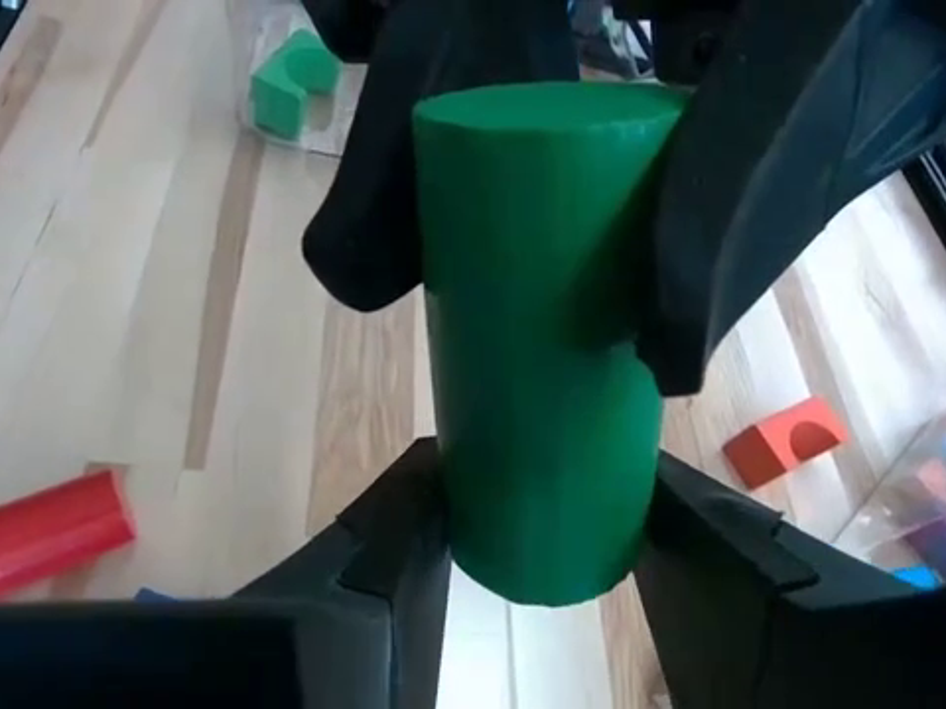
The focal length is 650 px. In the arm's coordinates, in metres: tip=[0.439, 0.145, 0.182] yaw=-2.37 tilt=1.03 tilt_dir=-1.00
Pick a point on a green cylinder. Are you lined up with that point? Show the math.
Green cylinder: pixel (537, 150)
Going straight down, the gripper lands at: (542, 466)
Offset right in the picture ≈ -0.025 m
Offset up in the picture ≈ -0.003 m
Picture right, in the arm's axes = (cos(yaw), sin(yaw)) = (cos(-2.37), sin(-2.37)) = (-0.717, -0.697)
Picture up, in the arm's axes = (-sin(yaw), cos(yaw)) = (0.697, -0.717)
Move = offset right · picture right + offset up · picture up = -0.025 · (-0.717, -0.697) + (-0.003) · (0.697, -0.717) = (0.016, 0.020) m
Target = tip + move = (0.439, 0.145) + (0.016, 0.020) = (0.455, 0.165) m
Distance to move = √(0.016² + 0.020²) = 0.026 m
Lined up (within 0.02 m)? 0.026 ≥ 0.02, so no
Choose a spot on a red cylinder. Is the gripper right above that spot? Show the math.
Red cylinder: pixel (50, 530)
Going straight down, the gripper lands at: (542, 466)
Offset right in the picture ≈ -0.114 m
Offset up in the picture ≈ 0.028 m, ignoring height (the point only appears below the landing spot because of the viewpoint)
Picture right, in the arm's axes = (cos(yaw), sin(yaw)) = (cos(-2.37), sin(-2.37)) = (-0.717, -0.697)
Picture up, in the arm's axes = (-sin(yaw), cos(yaw)) = (0.697, -0.717)
Move = offset right · picture right + offset up · picture up = -0.114 · (-0.717, -0.697) + 0.028 · (0.697, -0.717) = (0.101, 0.059) m
Target = tip + move = (0.439, 0.145) + (0.101, 0.059) = (0.540, 0.204) m
Distance to move = √(0.101² + 0.059²) = 0.117 m
Lined up (within 0.02 m)? 0.117 ≥ 0.02, so no
